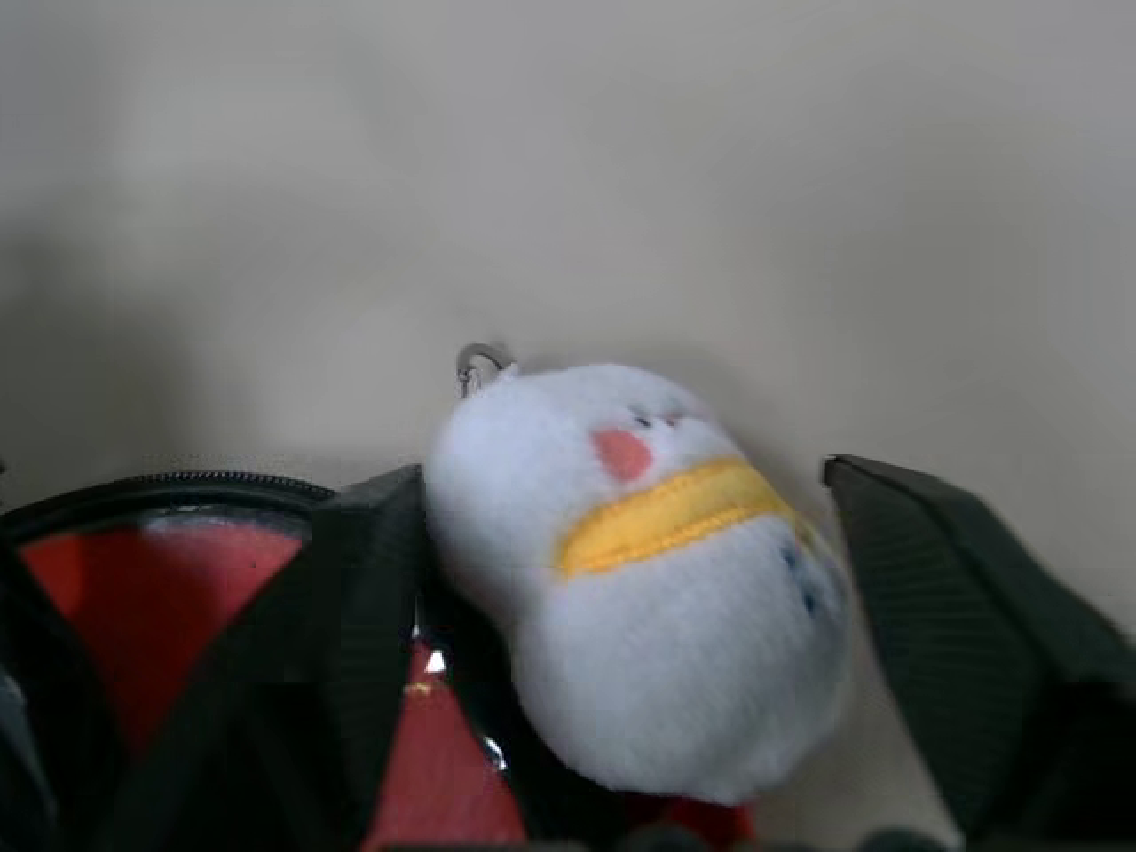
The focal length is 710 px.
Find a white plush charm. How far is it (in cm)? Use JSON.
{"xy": [664, 602], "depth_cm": 8.6}
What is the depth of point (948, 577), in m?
0.072
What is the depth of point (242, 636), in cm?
6.6
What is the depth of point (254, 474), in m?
0.132
